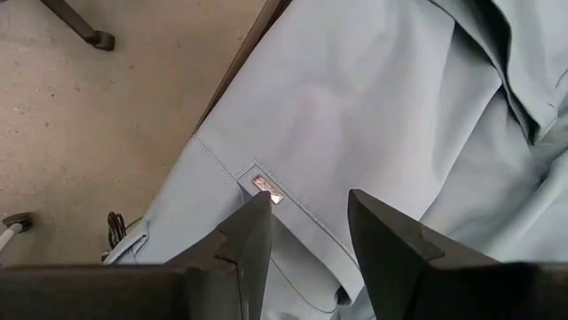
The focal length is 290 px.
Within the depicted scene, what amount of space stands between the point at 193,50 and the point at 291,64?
86.5 cm

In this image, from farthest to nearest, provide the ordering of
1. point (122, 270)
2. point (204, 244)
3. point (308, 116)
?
point (308, 116), point (204, 244), point (122, 270)

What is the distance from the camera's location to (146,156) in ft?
3.103

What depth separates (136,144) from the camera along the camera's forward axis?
93.0 centimetres

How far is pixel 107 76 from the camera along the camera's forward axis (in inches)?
34.44

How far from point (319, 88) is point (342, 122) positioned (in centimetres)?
2.4

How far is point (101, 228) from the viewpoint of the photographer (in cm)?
94.5

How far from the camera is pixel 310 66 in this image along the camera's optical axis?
0.566 feet

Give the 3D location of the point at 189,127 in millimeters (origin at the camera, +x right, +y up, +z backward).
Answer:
(-316, 111, -965)

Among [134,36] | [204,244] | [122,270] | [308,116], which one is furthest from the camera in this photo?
[134,36]

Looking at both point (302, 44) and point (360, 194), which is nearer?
point (360, 194)

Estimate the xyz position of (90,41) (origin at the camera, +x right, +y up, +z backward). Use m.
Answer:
(-0.543, 0.335, -0.805)

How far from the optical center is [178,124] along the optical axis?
0.955 m

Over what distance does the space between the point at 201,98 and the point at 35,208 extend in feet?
2.009

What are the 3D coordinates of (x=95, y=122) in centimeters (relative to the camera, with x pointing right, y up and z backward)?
(-58.4, 11.9, -88.8)

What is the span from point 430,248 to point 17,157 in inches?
44.63

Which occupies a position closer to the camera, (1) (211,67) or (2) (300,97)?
(2) (300,97)

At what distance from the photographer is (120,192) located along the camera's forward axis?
94.2cm

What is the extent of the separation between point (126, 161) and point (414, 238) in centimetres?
101.8

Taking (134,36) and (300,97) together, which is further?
(134,36)

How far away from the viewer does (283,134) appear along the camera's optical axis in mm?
163

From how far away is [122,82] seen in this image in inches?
35.00

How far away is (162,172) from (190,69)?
0.348 meters
